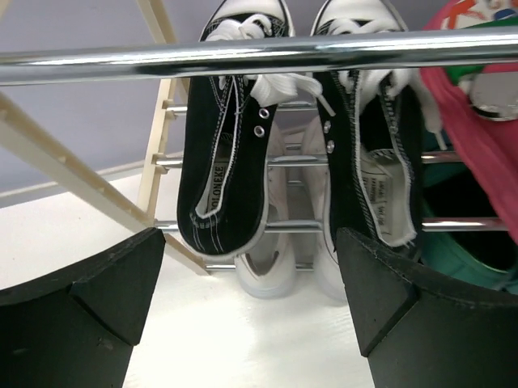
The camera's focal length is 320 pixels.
<question>If we want the black shoe located at (222, 212) and the white sneaker located at (328, 276) less likely to touch, which way should the black shoe located at (222, 212) be nudged sideways in the picture, right or left? Format: JSON</question>
<answer>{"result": "left"}</answer>
<question>If the black shoe located at (222, 212) were perfectly sharp in this shot, would any blur on the white sneaker located at (328, 276) come from it being in front of the focus or behind the focus? Format: JSON</question>
<answer>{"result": "behind the focus"}</answer>
<question>To approach the black sneaker located at (373, 132) from its side facing toward the gripper, should you come in from the right or left, in the camera's view? Format: JSON</question>
<answer>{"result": "left"}</answer>
<question>From the camera's view, to catch the black shoe located at (222, 212) before it topples sideways into the black sneaker located at (373, 132), put the support on its left or right side? Format: JSON</question>
<answer>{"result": "right"}</answer>
<question>Scrolling through this picture from its lower end, which of the white sneaker located at (328, 276) or the black shoe located at (222, 212) do you come across first? Format: JSON</question>
<answer>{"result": "the white sneaker"}</answer>
<question>Cutting a taut straight cable from the camera to each object, which object, the black sneaker located at (373, 132) or the white sneaker located at (328, 276), gets the shorter cable? Format: JSON</question>
<answer>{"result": "the black sneaker"}</answer>
